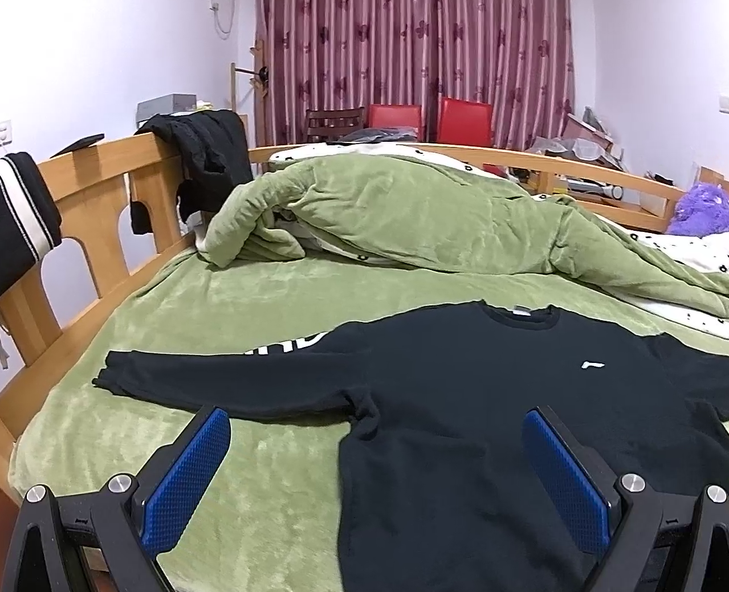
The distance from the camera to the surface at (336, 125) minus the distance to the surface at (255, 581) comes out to 2.039 m.
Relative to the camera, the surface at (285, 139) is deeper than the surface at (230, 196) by 1.625 m.
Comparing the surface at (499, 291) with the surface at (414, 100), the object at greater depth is the surface at (414, 100).
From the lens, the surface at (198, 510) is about 0.308 m away.
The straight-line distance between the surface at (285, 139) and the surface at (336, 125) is 0.430 m.
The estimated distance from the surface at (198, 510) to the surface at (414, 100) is 2.509 m.
